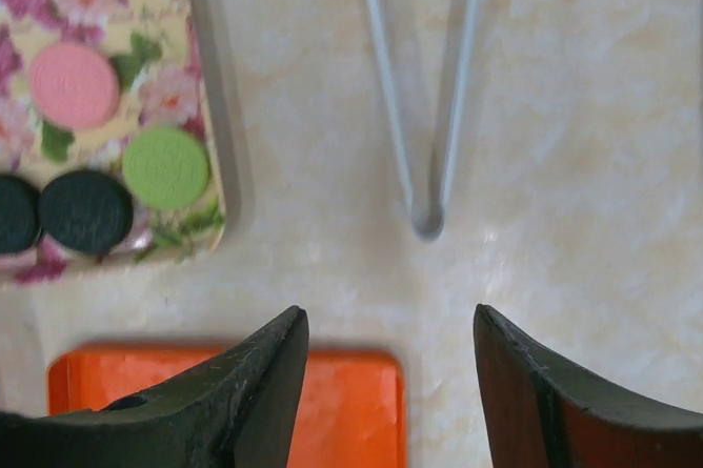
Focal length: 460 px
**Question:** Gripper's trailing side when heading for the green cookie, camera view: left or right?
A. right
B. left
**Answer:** A.

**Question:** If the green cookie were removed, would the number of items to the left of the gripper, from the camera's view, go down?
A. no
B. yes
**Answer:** B.

